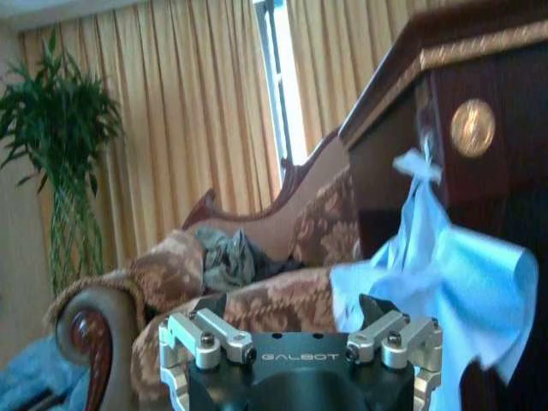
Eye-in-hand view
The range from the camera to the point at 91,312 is 1.09 m.
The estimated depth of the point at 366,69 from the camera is 2.66 m.
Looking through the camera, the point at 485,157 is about 0.30 m away.
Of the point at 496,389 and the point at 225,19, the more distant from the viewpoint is the point at 225,19.
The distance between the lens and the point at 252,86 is 2.62 m.
